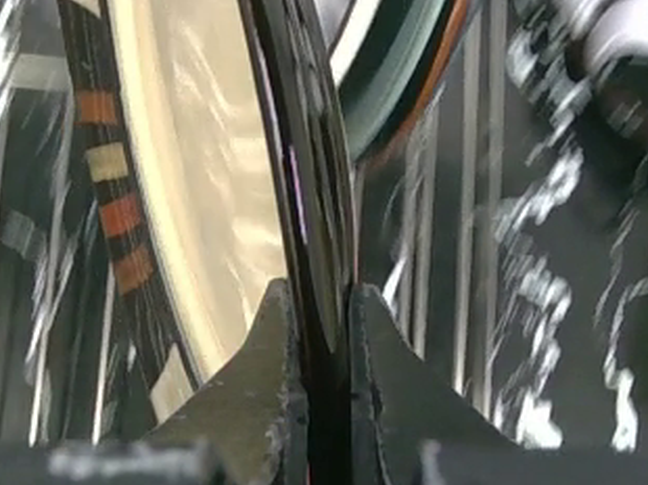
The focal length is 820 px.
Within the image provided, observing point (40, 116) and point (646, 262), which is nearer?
point (40, 116)

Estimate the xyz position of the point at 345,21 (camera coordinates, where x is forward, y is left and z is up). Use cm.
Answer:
(28.2, -0.8, 7.7)

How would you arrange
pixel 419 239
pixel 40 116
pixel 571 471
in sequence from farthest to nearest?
1. pixel 419 239
2. pixel 40 116
3. pixel 571 471

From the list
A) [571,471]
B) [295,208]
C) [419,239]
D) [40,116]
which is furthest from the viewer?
[419,239]

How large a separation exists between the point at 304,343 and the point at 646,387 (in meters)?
0.413

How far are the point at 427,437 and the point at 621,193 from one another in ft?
1.436

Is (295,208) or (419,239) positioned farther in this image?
(419,239)

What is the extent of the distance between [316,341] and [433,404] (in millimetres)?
26

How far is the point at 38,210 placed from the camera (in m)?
0.425

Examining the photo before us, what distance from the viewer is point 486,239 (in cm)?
46.6

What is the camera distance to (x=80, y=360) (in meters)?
0.422

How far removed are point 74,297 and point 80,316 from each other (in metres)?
0.010

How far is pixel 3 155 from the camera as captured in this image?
425 mm

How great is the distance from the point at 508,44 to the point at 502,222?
0.107 metres

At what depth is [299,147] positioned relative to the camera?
11.2 centimetres

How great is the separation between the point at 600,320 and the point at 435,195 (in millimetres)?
122

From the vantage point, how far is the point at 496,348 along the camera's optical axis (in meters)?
0.462

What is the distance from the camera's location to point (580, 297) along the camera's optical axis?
0.473 meters

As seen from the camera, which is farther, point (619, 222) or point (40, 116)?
point (619, 222)

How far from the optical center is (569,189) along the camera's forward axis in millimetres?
478

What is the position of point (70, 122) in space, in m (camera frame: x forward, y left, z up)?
(0.432, 0.134, 0.064)

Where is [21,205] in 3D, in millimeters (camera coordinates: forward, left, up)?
(424, 156, 19)

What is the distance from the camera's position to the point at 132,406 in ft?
1.393
